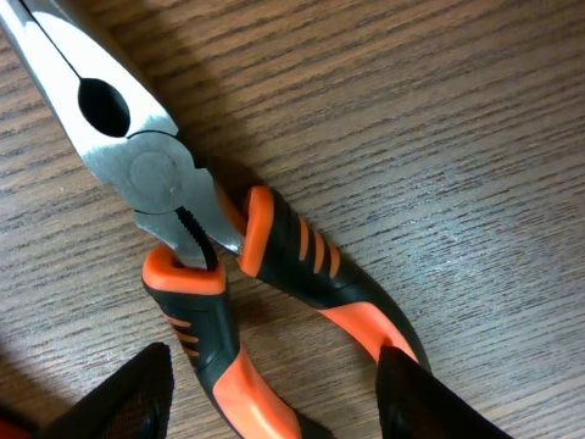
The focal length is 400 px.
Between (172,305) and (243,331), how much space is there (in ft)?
0.101

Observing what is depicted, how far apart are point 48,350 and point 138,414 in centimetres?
4.4

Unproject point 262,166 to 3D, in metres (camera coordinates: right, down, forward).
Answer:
(-0.007, -0.012, 0.091)

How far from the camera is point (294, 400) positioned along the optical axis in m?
0.119

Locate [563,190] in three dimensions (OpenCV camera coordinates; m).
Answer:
(0.072, -0.008, 0.108)

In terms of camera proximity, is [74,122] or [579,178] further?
[579,178]

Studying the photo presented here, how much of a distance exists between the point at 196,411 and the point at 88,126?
3.42 inches

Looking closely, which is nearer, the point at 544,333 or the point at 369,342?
the point at 369,342

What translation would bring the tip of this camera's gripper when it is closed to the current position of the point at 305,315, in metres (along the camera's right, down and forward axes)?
(0.008, -0.008, 0.013)

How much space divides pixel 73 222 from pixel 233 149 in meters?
0.041

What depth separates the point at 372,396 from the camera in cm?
12.5

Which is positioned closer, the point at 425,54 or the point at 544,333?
the point at 425,54

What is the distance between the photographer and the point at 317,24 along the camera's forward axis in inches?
3.23

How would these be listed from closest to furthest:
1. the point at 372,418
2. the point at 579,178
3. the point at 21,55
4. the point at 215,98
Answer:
the point at 21,55 → the point at 215,98 → the point at 579,178 → the point at 372,418

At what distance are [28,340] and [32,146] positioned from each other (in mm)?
50

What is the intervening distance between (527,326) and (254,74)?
0.111 meters

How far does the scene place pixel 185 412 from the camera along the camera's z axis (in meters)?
0.114

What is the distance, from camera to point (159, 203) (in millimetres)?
74

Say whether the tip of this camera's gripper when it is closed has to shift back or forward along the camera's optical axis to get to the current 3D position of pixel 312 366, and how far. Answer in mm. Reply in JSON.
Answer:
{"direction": "forward", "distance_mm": 21}

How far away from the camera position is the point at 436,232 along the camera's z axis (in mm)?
106

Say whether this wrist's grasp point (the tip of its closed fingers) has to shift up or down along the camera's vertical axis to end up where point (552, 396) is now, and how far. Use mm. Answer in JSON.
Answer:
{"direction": "down", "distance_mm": 26}

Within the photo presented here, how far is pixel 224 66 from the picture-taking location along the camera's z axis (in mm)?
82

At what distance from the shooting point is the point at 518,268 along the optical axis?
0.116 metres

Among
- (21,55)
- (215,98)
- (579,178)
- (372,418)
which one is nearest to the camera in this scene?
(21,55)

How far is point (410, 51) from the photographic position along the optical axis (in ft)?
0.289

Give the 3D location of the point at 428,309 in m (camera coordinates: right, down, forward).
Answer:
(0.039, 0.026, 0.115)

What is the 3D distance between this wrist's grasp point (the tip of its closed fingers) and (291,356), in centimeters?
1.9
